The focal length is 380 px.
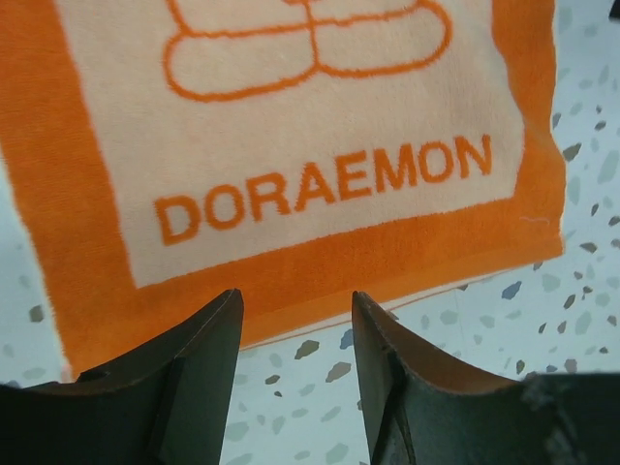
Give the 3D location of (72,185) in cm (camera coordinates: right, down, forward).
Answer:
(-13.2, -2.7, 20.3)

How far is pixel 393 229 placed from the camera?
0.247 m

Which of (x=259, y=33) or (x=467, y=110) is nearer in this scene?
(x=259, y=33)

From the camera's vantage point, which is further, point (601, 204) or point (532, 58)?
point (601, 204)

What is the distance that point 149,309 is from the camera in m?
0.221

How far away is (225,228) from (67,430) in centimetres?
18.0

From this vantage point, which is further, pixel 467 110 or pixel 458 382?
pixel 467 110

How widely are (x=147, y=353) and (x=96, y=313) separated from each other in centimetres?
15.9

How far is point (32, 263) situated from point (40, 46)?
11.5 cm

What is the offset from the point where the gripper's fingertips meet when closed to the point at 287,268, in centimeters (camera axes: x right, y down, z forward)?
(-1.0, -0.4, 8.8)

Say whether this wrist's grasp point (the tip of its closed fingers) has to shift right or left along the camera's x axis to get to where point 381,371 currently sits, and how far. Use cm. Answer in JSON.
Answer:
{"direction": "right", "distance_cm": 2.3}

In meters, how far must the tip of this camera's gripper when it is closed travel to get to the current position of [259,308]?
0.095

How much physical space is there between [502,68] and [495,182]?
0.076 metres

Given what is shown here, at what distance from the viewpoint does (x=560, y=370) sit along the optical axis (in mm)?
324

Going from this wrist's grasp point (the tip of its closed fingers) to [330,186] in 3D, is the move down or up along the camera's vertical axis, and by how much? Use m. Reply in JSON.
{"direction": "up", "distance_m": 0.055}

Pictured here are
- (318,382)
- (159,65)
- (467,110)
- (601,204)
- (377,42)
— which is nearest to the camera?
(159,65)

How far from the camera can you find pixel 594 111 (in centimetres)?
28.3

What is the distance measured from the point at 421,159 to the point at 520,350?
187 mm

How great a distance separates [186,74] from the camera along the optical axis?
204 millimetres

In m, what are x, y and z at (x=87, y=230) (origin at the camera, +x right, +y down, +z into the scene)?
(-0.128, -0.003, 0.209)

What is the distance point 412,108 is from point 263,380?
0.676 ft

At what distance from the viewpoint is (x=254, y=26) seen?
20.6 centimetres

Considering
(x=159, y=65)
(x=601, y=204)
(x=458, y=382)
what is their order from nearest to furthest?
1. (x=458, y=382)
2. (x=159, y=65)
3. (x=601, y=204)

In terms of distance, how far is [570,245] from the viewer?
30.2 cm

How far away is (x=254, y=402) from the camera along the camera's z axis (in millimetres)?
260

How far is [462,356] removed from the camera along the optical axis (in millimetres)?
296

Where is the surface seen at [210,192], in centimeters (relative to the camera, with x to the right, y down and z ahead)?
(-6.1, -2.5, 21.8)
